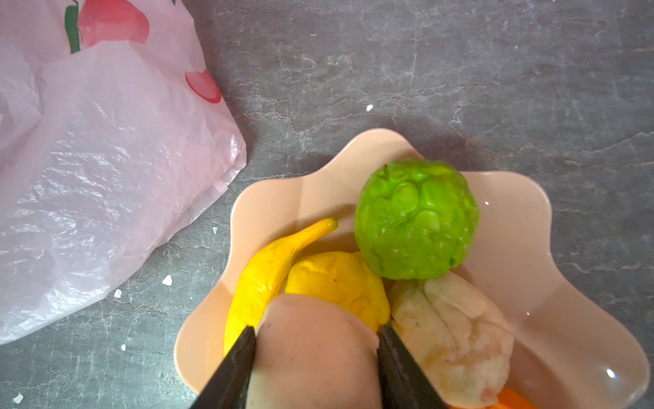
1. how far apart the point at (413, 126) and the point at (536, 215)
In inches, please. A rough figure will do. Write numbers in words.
five inches
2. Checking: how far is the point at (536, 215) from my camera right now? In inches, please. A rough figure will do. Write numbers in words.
six inches
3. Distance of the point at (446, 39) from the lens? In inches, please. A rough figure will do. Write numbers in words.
ten inches
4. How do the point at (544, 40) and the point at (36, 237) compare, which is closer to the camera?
the point at (36, 237)
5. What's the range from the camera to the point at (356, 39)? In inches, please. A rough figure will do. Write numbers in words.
ten inches
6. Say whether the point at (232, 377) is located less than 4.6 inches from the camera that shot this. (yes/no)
yes
